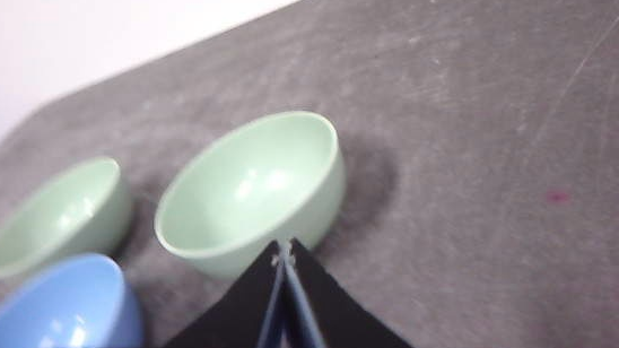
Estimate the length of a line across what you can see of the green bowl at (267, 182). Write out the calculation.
Actual span ~ 13.2 cm
Edges: (156, 232), (342, 161)
Span in the image = sqrt((342 - 156)**2 + (232 - 161)**2) = 199 px
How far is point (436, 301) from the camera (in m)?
0.261
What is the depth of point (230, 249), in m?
0.282
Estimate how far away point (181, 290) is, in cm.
37.0
